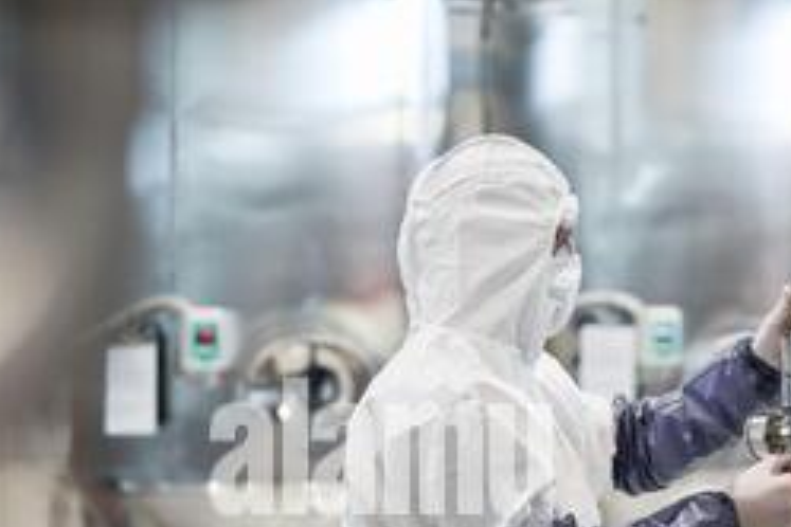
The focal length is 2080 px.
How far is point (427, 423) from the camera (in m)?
3.209
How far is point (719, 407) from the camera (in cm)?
355.2
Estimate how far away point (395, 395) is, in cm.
326.4
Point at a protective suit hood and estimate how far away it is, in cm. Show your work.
Location: (490, 246)
Opposite edges: (481, 138), (497, 341)
Apparent span = √((497 - 481)² + (341 - 138)²) = 204 px
Actual span ≈ 32.1 cm
Depth = focal length × actual span / apparent span = 2080 × 32.1 / 204 = 327.3 cm
